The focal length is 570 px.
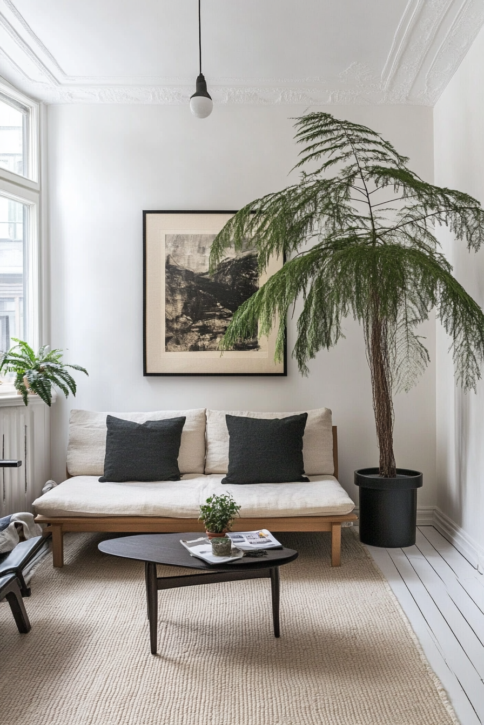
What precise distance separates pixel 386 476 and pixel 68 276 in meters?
2.64

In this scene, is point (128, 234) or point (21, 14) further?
point (128, 234)

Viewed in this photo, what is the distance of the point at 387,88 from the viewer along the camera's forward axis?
3982 millimetres

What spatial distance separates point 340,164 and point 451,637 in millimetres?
3172

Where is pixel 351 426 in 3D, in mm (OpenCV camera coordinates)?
(799, 472, 4195)

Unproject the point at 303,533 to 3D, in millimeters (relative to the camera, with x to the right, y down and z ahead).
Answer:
(411, 1150, 3850)

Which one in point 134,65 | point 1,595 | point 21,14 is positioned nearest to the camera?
point 1,595

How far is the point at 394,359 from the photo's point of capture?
344 cm

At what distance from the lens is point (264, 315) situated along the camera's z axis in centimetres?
326

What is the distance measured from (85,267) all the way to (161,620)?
2.61 metres

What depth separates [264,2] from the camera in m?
3.08

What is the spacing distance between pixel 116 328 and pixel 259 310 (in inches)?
54.4

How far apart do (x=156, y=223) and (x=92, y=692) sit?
10.1ft

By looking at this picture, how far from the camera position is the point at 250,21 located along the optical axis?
3.25 meters

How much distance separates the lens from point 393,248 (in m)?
3.02

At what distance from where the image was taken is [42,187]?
4203 millimetres

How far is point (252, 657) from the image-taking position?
2.21m

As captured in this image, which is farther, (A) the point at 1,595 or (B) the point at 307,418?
(B) the point at 307,418

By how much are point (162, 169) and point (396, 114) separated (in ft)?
5.74

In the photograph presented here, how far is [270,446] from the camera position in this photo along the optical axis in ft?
12.0

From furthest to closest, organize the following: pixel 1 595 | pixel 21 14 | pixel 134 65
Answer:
1. pixel 134 65
2. pixel 21 14
3. pixel 1 595

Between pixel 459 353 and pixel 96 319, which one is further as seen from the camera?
pixel 96 319

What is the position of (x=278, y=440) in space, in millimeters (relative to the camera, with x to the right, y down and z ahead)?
(232, 498, 3660)
